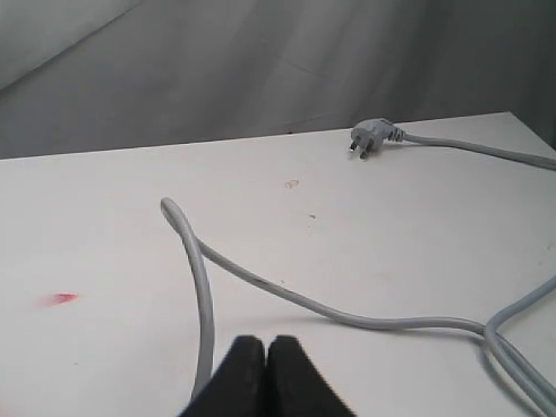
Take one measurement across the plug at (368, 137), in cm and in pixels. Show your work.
Actual size ≈ 5.3 cm
Opposite edges: (349, 146), (394, 125)
Size in the image = √((394 − 349)² + (146 − 125)²) = 50 px
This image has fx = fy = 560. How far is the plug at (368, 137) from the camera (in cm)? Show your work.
Depth = focal length × actual size / size in the image = 560 × 5.3 / 50 = 59.4 cm
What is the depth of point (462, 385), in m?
0.344
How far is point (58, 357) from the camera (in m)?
0.391
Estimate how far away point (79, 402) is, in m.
0.355
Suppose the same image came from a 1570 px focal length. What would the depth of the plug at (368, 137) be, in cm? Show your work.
Depth = focal length × actual size / size in the image = 1570 × 5.3 / 50 = 166.4 cm
